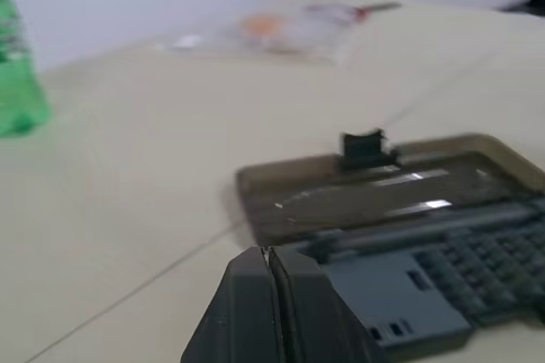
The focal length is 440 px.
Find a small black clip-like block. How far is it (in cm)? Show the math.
Position in the image: (363, 149)
Edges: (366, 135), (370, 168)
Span in the image = √((370 - 366)² + (168 - 135)²) = 33 px
Actual span ≈ 2.4 cm
Distance from the camera = focal length · actual span / span in the image = 440 · 2.4 / 33 = 32.0 cm
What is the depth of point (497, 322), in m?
0.210
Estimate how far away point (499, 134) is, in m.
0.363
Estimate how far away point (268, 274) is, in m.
0.078
